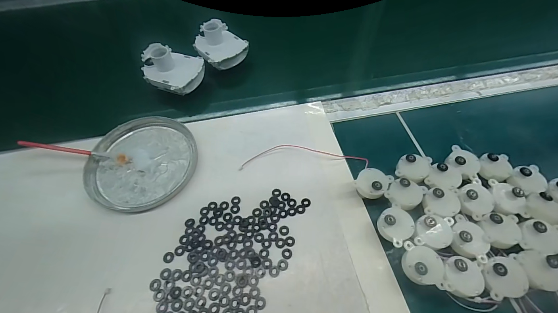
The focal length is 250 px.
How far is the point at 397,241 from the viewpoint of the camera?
0.24 metres

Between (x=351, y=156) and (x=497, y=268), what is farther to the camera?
(x=351, y=156)

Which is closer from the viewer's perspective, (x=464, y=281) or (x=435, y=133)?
(x=464, y=281)

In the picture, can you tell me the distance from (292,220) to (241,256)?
0.07 meters

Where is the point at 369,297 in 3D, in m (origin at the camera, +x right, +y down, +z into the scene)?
(0.084, 0.131, 0.234)

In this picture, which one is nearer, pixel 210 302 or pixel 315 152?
pixel 210 302

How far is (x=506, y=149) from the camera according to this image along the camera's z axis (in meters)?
0.32

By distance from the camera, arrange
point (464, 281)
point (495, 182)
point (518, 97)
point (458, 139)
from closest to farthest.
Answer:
point (464, 281) → point (495, 182) → point (458, 139) → point (518, 97)

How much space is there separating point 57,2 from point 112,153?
1.697 ft

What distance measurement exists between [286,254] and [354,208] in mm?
91

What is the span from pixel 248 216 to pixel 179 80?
0.22 metres

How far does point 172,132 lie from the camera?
34.3cm

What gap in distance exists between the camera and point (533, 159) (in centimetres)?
31.0

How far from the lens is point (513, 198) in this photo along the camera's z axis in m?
0.26

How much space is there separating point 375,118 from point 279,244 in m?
0.22

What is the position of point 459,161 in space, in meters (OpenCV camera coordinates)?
(0.200, 0.006, 0.278)

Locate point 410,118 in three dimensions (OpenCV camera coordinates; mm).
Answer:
(183, -53, 350)

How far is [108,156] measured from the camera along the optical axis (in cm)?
31.2

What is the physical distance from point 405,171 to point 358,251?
10.2 cm

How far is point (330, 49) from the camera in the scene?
105.6cm

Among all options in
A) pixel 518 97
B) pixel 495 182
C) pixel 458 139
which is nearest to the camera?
pixel 495 182

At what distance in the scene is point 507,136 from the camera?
1.090 ft

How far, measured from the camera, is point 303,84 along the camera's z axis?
109.1 cm
